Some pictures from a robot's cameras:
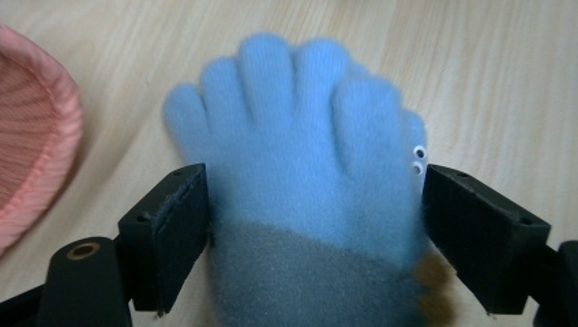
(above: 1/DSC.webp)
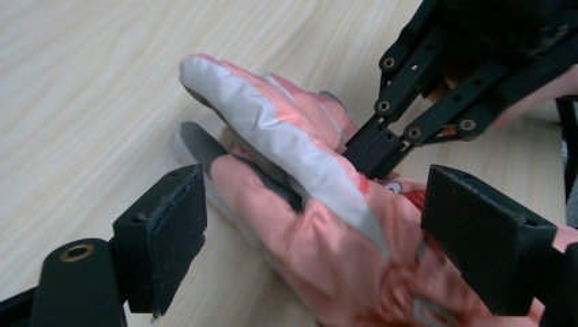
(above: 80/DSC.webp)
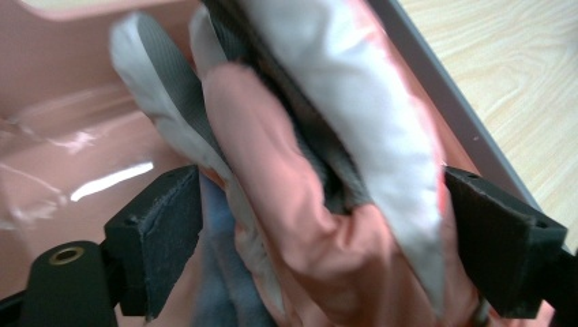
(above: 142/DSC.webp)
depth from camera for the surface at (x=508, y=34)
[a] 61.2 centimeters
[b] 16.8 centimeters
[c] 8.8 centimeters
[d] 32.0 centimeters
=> d
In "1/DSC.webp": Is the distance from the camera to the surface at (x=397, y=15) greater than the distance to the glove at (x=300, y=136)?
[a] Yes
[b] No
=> a
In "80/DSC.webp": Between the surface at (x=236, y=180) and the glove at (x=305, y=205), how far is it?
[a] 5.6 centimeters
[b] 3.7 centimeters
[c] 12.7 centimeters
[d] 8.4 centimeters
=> b
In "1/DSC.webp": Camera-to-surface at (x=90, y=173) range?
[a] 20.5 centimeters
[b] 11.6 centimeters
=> b
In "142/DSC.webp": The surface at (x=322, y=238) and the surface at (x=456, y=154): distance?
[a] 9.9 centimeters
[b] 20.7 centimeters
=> a
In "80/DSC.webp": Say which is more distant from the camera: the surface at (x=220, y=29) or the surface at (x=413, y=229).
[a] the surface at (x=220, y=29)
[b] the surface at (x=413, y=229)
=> a
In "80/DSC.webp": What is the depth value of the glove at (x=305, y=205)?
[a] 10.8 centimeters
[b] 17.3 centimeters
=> a
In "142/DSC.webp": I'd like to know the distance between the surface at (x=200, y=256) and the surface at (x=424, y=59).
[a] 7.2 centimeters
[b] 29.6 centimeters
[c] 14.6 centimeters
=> c
